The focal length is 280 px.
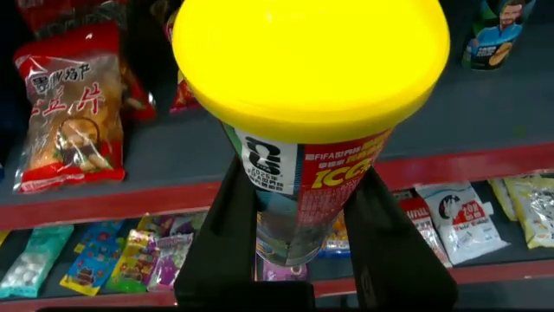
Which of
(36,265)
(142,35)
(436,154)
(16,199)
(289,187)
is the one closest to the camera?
(289,187)

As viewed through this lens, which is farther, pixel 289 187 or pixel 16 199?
pixel 16 199

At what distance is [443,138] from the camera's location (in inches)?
13.59

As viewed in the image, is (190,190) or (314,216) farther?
(190,190)

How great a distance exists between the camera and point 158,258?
71.2cm

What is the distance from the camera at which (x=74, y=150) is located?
0.398 meters

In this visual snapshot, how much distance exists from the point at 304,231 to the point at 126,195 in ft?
1.149

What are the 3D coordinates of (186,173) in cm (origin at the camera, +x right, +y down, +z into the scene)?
(-12.1, 1.9, 38.4)

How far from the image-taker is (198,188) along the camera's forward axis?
37.0 cm

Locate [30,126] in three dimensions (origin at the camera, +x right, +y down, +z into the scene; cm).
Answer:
(-38.4, -5.1, 43.9)

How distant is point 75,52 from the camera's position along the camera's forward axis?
446 millimetres

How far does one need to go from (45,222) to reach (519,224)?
3.148ft

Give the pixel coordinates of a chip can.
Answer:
(312, 78)

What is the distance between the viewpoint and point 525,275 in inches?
25.09

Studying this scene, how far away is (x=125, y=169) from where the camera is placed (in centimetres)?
41.5

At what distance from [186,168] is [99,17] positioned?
314 millimetres

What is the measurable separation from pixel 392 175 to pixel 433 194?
0.445 meters

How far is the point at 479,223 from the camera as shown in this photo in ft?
2.128
